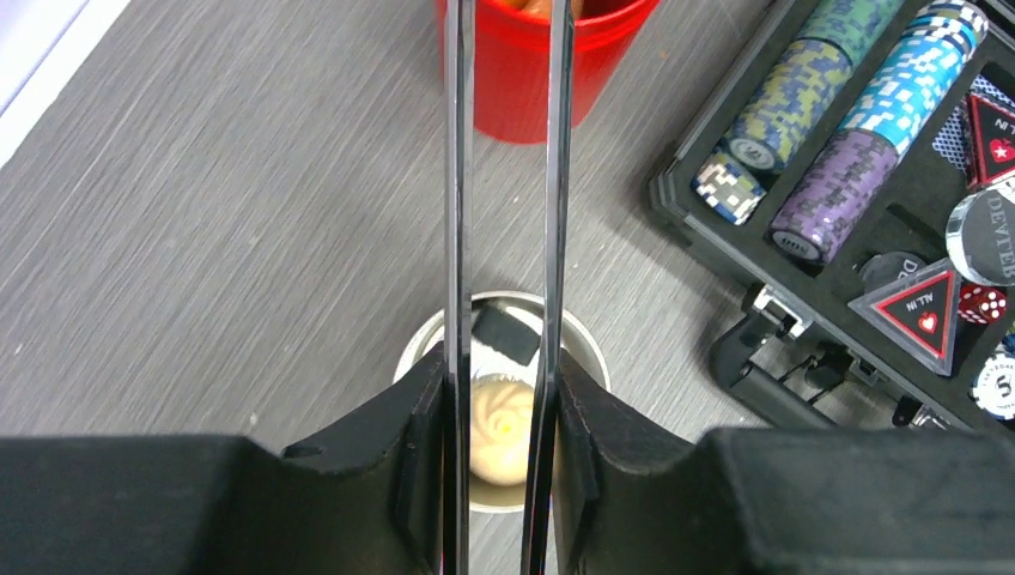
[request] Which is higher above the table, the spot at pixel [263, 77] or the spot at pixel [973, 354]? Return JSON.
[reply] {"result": "spot at pixel [973, 354]"}
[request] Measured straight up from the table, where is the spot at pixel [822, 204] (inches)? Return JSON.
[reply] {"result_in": 2.6}
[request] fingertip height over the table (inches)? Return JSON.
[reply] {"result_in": 7.3}
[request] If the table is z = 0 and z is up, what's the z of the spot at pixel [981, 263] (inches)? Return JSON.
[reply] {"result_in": 2.3}
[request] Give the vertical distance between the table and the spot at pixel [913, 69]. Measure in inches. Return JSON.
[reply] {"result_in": 2.6}
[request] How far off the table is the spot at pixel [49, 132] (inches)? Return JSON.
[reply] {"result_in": 0.0}
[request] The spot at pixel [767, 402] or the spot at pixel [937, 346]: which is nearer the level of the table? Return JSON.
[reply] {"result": "spot at pixel [767, 402]"}
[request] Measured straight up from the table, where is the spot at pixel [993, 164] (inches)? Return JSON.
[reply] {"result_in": 2.3}
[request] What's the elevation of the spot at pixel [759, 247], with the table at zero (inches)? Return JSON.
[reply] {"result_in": 2.1}
